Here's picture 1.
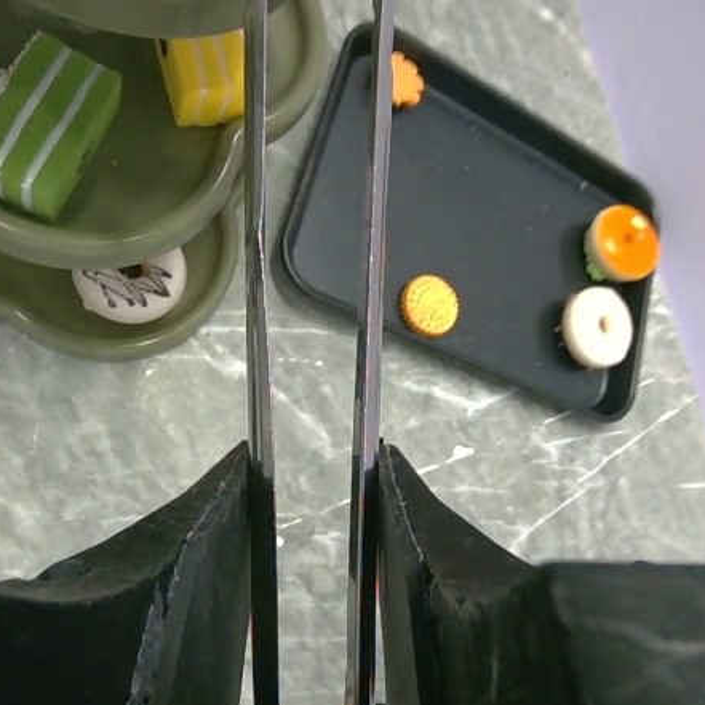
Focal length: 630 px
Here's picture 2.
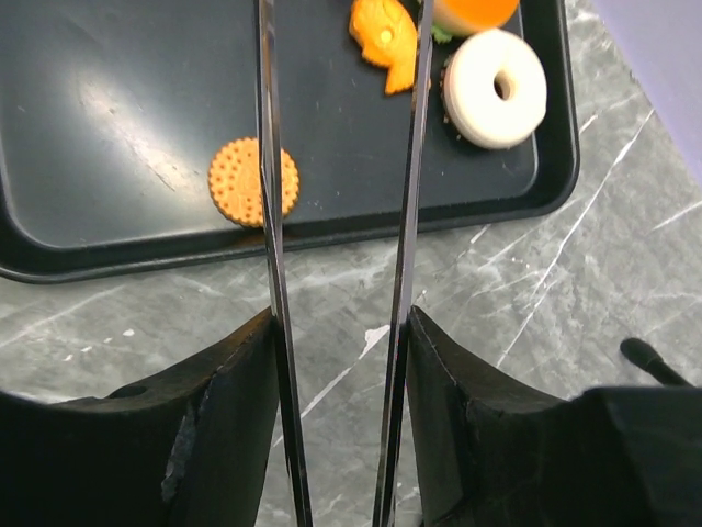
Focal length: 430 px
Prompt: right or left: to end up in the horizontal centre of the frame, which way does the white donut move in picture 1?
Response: Left.

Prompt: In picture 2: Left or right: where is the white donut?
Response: Right.

